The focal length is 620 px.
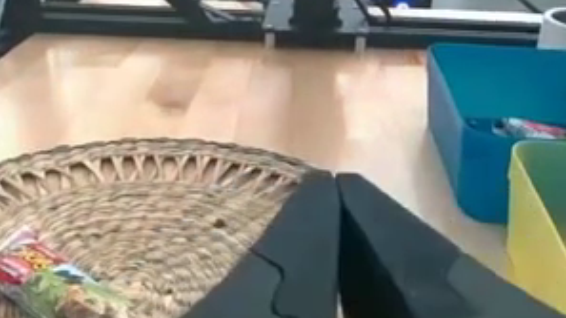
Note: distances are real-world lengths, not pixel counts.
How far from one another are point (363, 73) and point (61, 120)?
31.7 cm

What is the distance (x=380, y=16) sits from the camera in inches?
30.17

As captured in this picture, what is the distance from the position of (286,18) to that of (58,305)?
0.512 m

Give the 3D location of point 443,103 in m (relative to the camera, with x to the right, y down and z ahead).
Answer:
(0.125, -0.044, 0.475)

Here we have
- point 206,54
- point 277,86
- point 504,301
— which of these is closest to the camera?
point 504,301

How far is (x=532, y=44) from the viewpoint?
0.724 m

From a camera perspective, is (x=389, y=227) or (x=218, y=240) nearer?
(x=389, y=227)

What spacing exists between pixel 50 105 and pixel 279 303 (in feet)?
1.826

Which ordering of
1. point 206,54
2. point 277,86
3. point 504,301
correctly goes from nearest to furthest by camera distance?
point 504,301
point 277,86
point 206,54

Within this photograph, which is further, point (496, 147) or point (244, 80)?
point (244, 80)

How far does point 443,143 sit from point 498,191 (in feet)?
0.268

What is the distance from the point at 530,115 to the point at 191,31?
0.411 metres

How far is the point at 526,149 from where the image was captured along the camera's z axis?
0.375 metres

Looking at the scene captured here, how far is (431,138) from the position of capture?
534 millimetres

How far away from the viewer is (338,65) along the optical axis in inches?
26.92

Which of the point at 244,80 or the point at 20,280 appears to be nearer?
the point at 20,280

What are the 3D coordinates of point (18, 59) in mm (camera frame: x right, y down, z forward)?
(-297, -112, 678)

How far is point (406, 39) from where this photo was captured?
0.738 meters

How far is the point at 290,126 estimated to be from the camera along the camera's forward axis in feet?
1.788

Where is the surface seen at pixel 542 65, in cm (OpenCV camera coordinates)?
(23.0, -8.3, 53.6)

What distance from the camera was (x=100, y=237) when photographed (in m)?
0.387

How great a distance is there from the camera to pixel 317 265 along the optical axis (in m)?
0.071

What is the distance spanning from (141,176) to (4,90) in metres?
0.239
